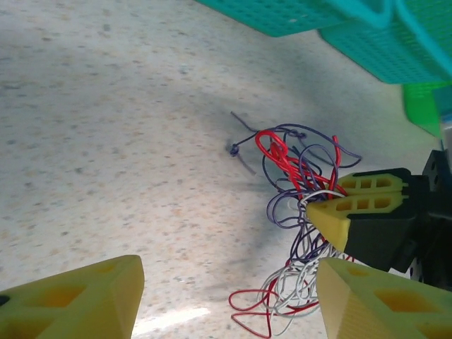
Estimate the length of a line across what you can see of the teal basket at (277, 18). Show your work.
True span ≈ 13.8 cm
Opposite edges: (233, 18), (390, 18)
Span in pixels = 390 − 233 = 157 px
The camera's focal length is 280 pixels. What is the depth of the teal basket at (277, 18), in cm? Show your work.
Depth = focal length × true span ÷ span in pixels = 280 × 13.8 ÷ 157 = 24.6 cm
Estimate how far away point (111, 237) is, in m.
0.185
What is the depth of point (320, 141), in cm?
33.7
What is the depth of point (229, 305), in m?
0.236
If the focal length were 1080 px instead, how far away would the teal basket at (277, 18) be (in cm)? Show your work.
Depth = focal length × true span ÷ span in pixels = 1080 × 13.8 ÷ 157 = 94.9 cm
